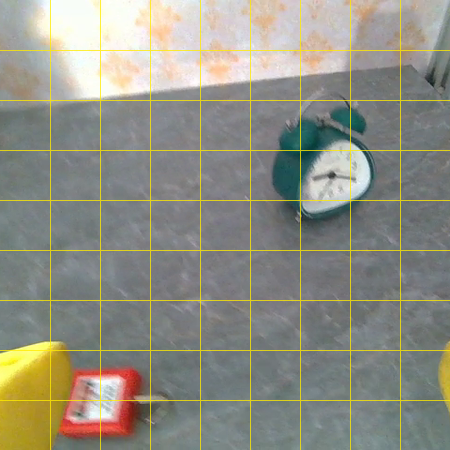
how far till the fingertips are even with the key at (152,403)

0.105 m.

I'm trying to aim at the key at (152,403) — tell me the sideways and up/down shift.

Left by 0.072 m and down by 0.154 m.

